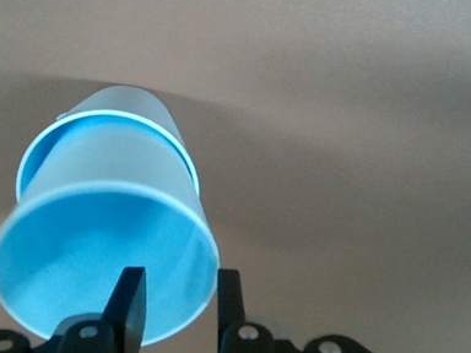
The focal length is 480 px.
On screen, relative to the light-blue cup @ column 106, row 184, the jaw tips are lower.
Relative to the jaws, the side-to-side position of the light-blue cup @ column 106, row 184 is 0.9 inches to the left.
